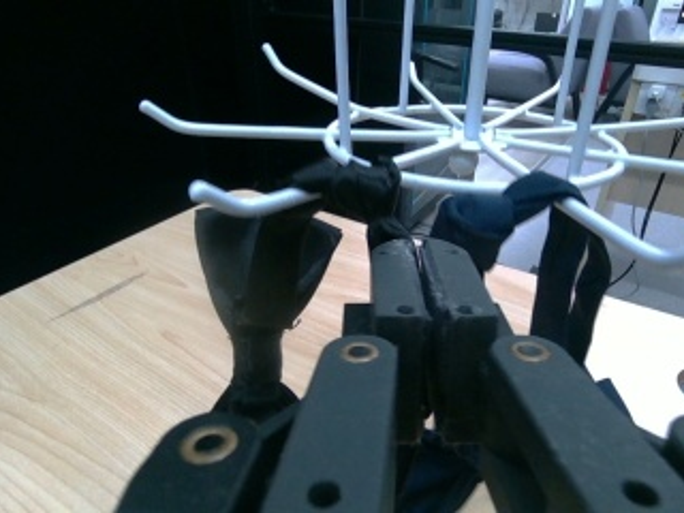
how far away is the point at (45, 116) from the camera in this shot
1) 39.2in
2) 22.6in
3) 67.8in
4) 117.3in
Answer: 1
Which would the camera see as farther away: the point at (449, 37) or the point at (511, 311)?
1) the point at (449, 37)
2) the point at (511, 311)
Answer: 1
camera to the point at (554, 43) distance pls
1) 35.4in
2) 53.7in
3) 81.5in
4) 23.3in
Answer: 1
Which is nearer in depth, the point at (180, 37) or the point at (484, 311)?
1) the point at (484, 311)
2) the point at (180, 37)
Answer: 1
Tell me if the point at (75, 321) is nearer to the camera than 10in.
1) No
2) Yes
Answer: 1
If you measured straight from the point at (45, 116) to the point at (511, 311) with a ruler, what would you get?
1) 26.2in
2) 40.0in
3) 61.2in
Answer: 2
